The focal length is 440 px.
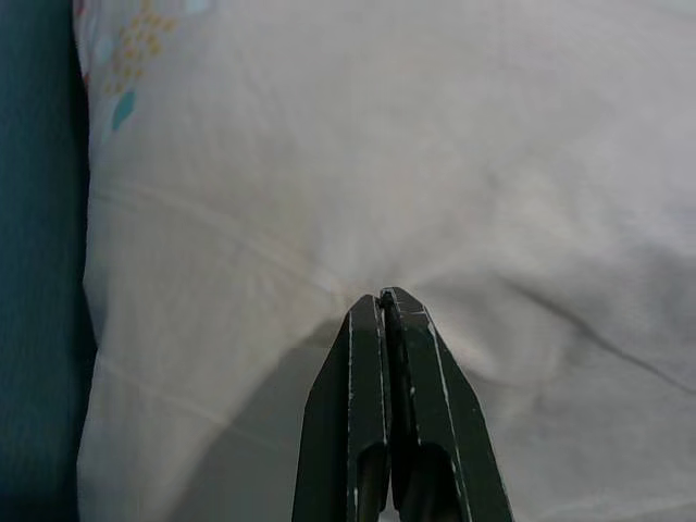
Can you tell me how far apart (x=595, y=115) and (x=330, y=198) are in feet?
0.301

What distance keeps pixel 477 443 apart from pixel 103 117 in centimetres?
26.1

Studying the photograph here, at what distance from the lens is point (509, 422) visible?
0.458 ft

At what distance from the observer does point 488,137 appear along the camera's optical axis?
0.483 ft

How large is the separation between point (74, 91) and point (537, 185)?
394 mm

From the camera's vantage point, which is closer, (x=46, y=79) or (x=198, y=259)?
(x=198, y=259)

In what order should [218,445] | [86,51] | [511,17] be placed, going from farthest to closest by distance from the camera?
1. [86,51]
2. [511,17]
3. [218,445]

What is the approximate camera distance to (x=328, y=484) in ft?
0.200

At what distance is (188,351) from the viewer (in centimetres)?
13.7

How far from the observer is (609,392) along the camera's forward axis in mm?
141

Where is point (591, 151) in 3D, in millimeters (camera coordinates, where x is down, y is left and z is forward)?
(-35, -75, 139)

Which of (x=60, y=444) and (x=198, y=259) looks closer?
(x=198, y=259)

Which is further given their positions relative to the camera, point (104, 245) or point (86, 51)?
point (86, 51)

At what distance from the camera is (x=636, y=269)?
0.129 m

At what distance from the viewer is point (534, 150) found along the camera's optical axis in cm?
14.2

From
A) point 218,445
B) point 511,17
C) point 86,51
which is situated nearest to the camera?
point 218,445

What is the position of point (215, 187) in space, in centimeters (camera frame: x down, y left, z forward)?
(-2.7, 5.1, 16.3)

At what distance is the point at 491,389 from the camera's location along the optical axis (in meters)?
0.133

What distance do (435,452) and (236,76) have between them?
0.591 ft

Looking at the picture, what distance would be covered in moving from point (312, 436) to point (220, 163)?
12.6 cm

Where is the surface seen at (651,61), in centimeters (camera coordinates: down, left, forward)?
(-7.3, -10.9, 16.1)

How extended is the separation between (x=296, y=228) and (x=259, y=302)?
0.086 feet

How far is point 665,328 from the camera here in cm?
13.5
